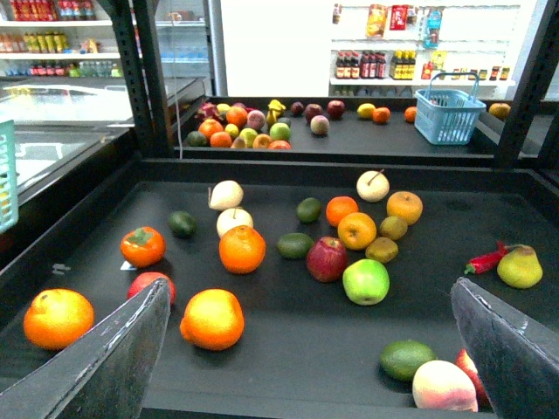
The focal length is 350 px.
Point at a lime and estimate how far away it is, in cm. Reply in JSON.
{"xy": [403, 357], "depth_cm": 50.9}
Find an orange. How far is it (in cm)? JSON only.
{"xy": [58, 318], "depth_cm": 53.6}
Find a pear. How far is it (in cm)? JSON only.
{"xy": [519, 270], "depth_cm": 66.9}
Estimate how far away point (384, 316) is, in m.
0.625
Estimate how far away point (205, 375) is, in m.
0.529
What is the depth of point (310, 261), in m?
0.697
